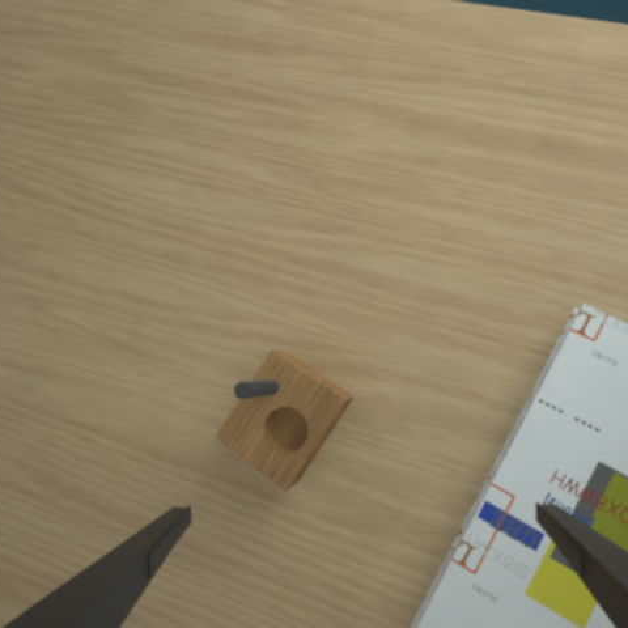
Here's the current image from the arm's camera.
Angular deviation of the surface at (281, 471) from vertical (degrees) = 90°
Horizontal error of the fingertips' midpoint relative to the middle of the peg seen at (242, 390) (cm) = 8.1cm
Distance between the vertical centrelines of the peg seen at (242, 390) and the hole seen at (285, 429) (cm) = 2.6cm
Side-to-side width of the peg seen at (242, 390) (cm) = 0.9cm
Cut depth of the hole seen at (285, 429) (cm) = 1.4cm
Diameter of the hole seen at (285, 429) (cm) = 2.7cm
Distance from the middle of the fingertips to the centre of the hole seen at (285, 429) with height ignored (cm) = 6.7cm
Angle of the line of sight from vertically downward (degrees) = 16°
